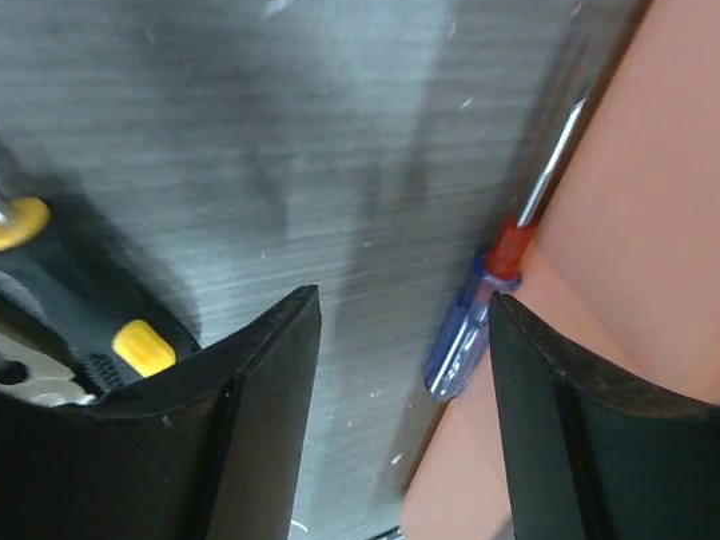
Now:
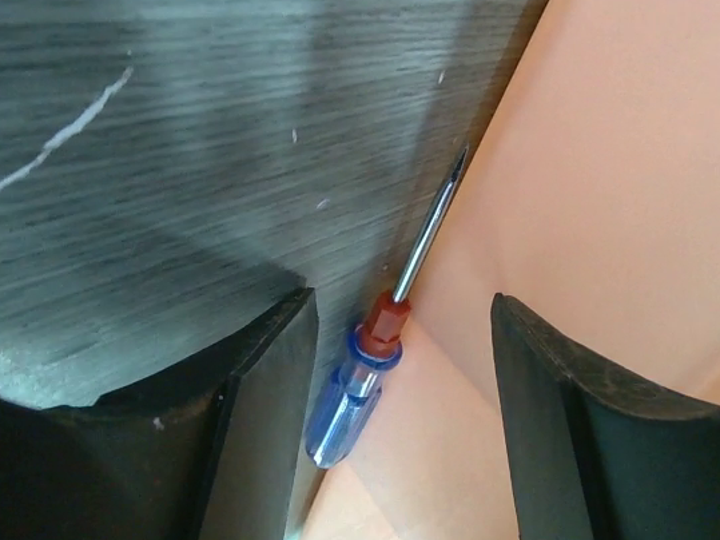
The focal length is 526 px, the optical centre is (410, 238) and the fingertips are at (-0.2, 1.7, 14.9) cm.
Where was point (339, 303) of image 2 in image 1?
[471, 221]
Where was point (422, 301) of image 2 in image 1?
[545, 228]
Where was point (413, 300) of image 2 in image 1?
[537, 227]
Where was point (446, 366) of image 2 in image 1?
[561, 293]
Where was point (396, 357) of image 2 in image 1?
[517, 280]
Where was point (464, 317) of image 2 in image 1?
[579, 245]
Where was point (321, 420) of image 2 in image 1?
[444, 346]
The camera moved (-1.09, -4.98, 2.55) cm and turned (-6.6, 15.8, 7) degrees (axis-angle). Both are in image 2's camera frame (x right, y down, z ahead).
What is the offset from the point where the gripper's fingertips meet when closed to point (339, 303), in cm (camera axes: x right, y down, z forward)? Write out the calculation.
In image 1: (471, 221)
Lens distortion: small
Without the rotation = (471, 221) rotated by (6.6, -15.8, -7) degrees = (319, 161)
Parallax in y = 161 - 303 = -142 px
Pixels from centre = 161 - 238 = -77 px
Depth = (focal length × move down - pixels from centre × move ahead) / parallax = (526 × (-4.98) - (-77) × 2.55) / (-142) = (-2619.48 - (-196.35)) / (-142) = -2423.13 / (-142) = 17.1 cm
Right of the camera = (x - centre x) × depth / focal length = (339 - 410) × 17.1 / 526 = -2.3 cm
Down from the camera = (y - centre y) × depth / focal length = (303 - 238) × 17.1 / 526 = 2.1 cm
Offset = (right, down, depth) - fingertips = (-2.3, 2.1, 17.1) - (-0.2, 1.7, 14.9) = (-2.1, 0.4, 2.2) cm
If I closed now, would that point be between the fingertips? no
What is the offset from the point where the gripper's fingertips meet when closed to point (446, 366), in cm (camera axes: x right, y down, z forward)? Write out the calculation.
In image 1: (561, 293)
Lens distortion: small
Without the rotation = (561, 293) rotated by (6.6, -15.8, -7) degrees = (414, 222)
Parallax in y = 222 - 366 = -144 px
Pixels from centre = 222 - 238 = -16 px
Depth = (focal length × move down - pixels from centre × move ahead) / parallax = (526 × (-4.98) - (-16) × 2.55) / (-144) = (-2619.48 - (-40.8)) / (-144) = -2578.68 / (-144) = 17.9 cm
Right of the camera = (x - centre x) × depth / focal length = (446 - 410) × 17.9 / 526 = 1.2 cm
Down from the camera = (y - centre y) × depth / focal length = (366 - 238) × 17.9 / 526 = 4.4 cm
Offset = (right, down, depth) - fingertips = (1.2, 4.4, 17.9) - (-0.2, 1.7, 14.9) = (1.4, 2.7, 3.0) cm
If I closed now, would that point be between the fingertips? no
